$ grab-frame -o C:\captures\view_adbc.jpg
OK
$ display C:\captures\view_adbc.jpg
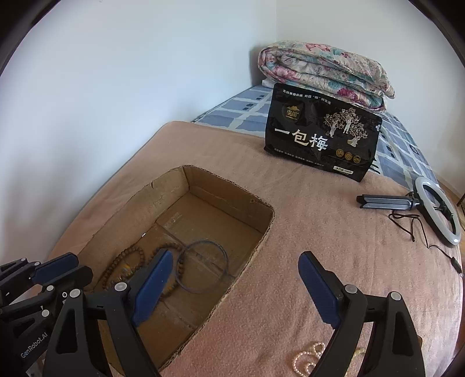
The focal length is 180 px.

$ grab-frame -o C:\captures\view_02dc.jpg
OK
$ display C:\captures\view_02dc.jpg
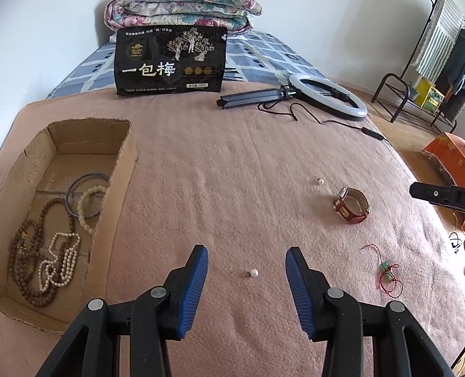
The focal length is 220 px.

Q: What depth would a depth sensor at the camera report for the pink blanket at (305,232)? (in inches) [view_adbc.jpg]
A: It's 10.0 in away.
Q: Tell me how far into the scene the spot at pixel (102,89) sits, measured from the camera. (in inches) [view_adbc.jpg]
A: 9.6 in or so.
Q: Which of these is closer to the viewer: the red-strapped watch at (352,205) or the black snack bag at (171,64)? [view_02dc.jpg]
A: the red-strapped watch
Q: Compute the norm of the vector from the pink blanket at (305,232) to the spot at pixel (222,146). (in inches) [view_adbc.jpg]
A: Around 10.3 in, point to point.
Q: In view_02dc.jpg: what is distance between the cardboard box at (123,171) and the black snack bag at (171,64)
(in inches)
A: Around 11.1 in, point to point.
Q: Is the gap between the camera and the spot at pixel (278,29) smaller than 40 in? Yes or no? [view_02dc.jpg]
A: No.
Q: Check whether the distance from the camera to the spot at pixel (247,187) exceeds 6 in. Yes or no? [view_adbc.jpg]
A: Yes.
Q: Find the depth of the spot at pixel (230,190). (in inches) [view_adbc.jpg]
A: That's 9.6 in.
